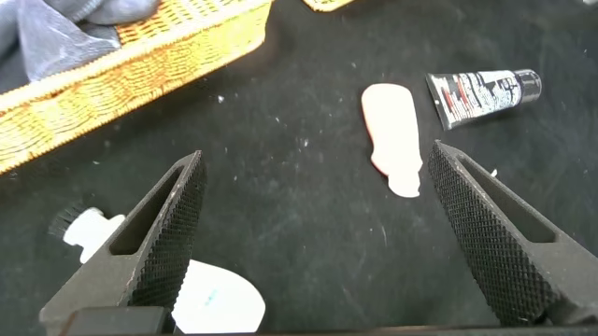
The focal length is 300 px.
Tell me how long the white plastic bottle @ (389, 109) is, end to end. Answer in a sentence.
The real-world length of the white plastic bottle @ (389, 109) comes to approximately 11.7 centimeters.
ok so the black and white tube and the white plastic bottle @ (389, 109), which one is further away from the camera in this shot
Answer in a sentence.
Comparing the black and white tube with the white plastic bottle @ (389, 109), the object at greater depth is the black and white tube.
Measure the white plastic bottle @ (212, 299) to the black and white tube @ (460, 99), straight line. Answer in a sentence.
A string stretched from the white plastic bottle @ (212, 299) to the black and white tube @ (460, 99) would measure 33.9 centimeters.
